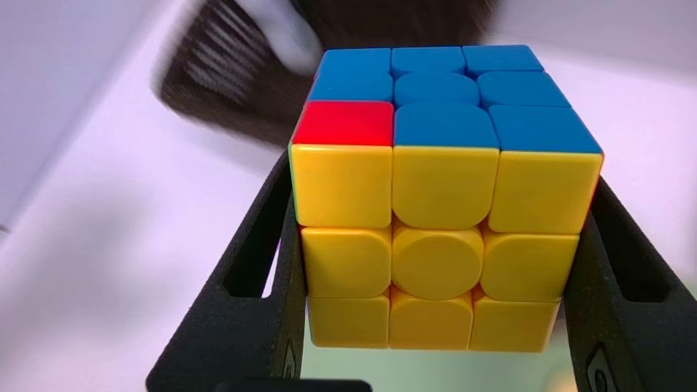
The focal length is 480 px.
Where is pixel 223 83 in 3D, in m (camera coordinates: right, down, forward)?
(-0.128, -0.117, 0.497)

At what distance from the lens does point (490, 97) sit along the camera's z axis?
99mm

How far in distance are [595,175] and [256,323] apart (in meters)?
0.064

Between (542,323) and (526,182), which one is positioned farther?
(542,323)

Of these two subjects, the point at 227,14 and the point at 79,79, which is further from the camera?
the point at 79,79

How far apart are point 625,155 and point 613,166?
0.013m

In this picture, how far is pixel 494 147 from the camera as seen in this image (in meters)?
0.083

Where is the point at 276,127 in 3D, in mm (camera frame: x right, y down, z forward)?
(-56, -55, 378)

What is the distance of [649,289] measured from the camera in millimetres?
83

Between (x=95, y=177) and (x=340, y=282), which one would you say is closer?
(x=340, y=282)

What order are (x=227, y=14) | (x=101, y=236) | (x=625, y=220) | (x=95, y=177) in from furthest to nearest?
(x=95, y=177) → (x=101, y=236) → (x=227, y=14) → (x=625, y=220)

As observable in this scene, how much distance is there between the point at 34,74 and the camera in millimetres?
581

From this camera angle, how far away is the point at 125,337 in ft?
1.609

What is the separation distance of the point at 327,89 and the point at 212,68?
41.5 centimetres

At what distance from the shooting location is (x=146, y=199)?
547 mm

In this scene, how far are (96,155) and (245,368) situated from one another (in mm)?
621

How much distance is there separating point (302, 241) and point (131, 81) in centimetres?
62.3

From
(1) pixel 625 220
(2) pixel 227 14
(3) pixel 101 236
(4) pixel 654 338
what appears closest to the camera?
(4) pixel 654 338

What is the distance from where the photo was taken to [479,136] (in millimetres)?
86

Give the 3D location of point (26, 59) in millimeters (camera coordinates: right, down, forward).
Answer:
(-372, -159, 569)

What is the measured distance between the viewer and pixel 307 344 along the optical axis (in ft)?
1.348

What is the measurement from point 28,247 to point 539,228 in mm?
657

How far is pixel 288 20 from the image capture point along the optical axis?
0.437m
